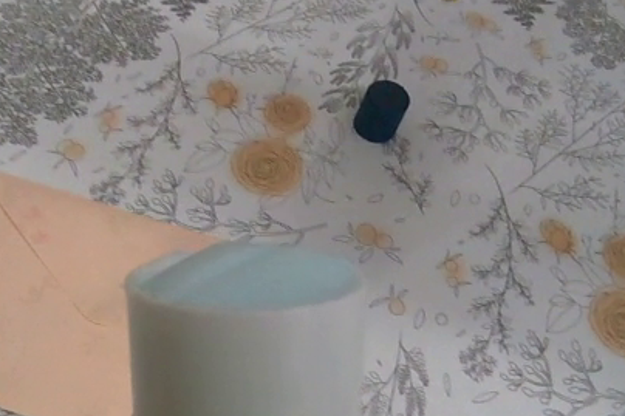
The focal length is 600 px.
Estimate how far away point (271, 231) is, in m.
0.310
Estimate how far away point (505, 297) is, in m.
0.306
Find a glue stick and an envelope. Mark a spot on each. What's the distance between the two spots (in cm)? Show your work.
Glue stick: at (245, 375), depth ≈ 4.9 cm
Envelope: at (30, 313), depth ≈ 27.6 cm
Offset in the image plane ≈ 9.5 cm
Depth offset = 27.6 − 4.9 = 22.7 cm
Straight-line distance = √(offset in the image plane² + depth offset²) = √(9.5² + 22.7²) = 24.6 cm
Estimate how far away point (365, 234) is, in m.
0.315
